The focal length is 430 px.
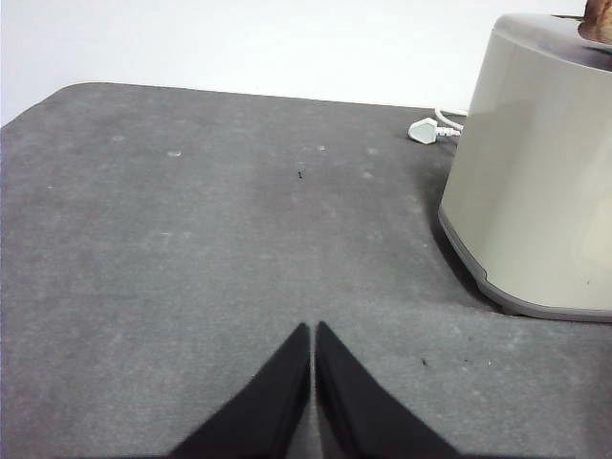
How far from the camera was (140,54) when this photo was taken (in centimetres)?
66.1

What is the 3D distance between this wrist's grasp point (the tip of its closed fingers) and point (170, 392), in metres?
0.152

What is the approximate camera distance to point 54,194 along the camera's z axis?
15.56 inches

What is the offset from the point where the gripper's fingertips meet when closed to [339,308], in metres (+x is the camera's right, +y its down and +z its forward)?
(0.018, 0.026, 0.184)

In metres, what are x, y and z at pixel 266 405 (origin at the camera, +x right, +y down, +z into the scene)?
(-0.009, 0.032, 0.080)

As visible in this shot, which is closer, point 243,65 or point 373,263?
point 373,263

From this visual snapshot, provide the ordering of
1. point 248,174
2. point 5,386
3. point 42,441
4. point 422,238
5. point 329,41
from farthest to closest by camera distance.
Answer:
point 329,41
point 248,174
point 422,238
point 5,386
point 42,441

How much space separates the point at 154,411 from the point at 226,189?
24.7 centimetres

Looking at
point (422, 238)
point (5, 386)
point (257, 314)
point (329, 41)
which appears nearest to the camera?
point (5, 386)

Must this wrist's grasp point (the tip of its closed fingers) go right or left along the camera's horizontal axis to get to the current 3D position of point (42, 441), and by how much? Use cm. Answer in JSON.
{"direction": "left", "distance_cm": 13.2}

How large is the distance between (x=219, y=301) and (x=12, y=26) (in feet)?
1.955

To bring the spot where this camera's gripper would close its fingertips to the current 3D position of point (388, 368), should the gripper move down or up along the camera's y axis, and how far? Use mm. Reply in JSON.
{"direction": "down", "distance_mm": 55}

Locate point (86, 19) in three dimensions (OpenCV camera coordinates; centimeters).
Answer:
(-32.7, -30.4, 62.8)

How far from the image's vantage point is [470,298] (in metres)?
0.329

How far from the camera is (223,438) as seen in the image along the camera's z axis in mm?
70

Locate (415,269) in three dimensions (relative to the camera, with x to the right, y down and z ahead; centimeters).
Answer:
(8.3, 3.2, 35.3)

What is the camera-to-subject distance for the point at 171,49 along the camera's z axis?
66.1 cm

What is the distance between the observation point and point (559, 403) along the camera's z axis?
0.842 ft

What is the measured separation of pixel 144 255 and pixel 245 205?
0.111 m

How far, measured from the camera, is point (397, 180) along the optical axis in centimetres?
49.1

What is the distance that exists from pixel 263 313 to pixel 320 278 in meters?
0.057

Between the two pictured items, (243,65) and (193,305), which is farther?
(243,65)

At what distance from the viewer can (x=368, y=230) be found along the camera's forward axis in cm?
39.6

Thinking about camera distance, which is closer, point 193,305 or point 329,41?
point 193,305

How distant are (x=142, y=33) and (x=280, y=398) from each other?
0.694m

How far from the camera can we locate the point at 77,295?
29.2 centimetres

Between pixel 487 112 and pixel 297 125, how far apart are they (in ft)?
1.115
